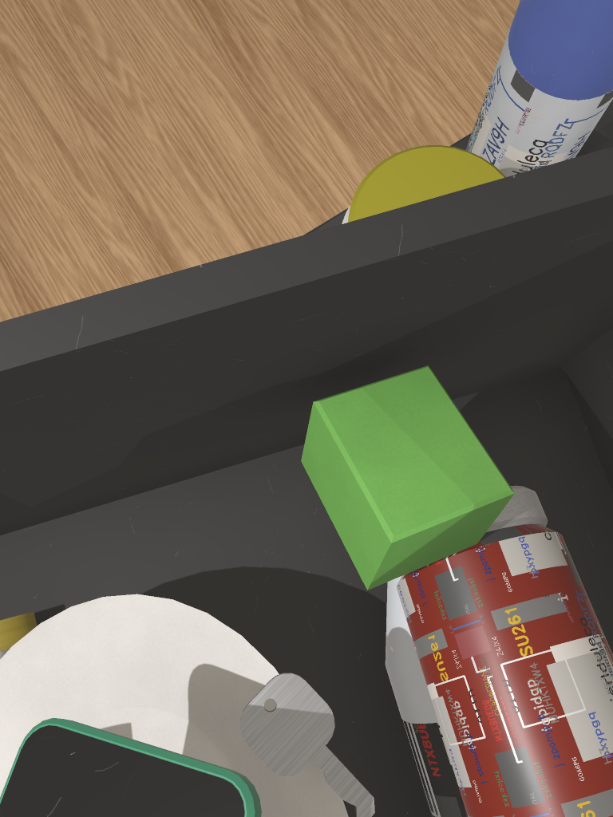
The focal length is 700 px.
Input: Between the block seen at <401, 475> and the key seen at <299, 737>, how far is it?
Output: Approximately 89 millimeters.
Input: Now find how far pixel <384, 415> is from the jar seen at <516, 670>.
Output: Approximately 92 millimeters.
Input: Which one is more distant from the lens: pixel <230, 813> or the block seen at <401, 475>?
Output: The block seen at <401, 475>.
Input: Between pixel <399, 147> and the key seen at <299, 737>, which is further from where the shot was taken?
Output: Pixel <399, 147>.
Input: What's the range from the camera to the jar seen at <516, 670>?
Output: Approximately 225 millimeters.
